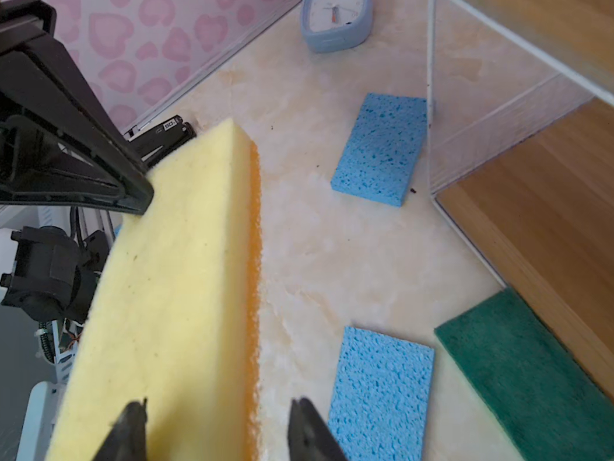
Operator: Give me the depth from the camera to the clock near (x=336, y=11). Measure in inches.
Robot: 20.8 inches.
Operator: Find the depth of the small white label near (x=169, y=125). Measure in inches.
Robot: 21.1 inches.
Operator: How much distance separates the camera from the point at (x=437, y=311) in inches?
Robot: 15.8 inches.
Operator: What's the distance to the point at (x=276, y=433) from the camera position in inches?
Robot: 15.5 inches.
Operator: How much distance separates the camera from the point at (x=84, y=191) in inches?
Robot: 6.2 inches.
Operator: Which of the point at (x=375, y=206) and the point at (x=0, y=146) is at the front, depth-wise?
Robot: The point at (x=0, y=146).
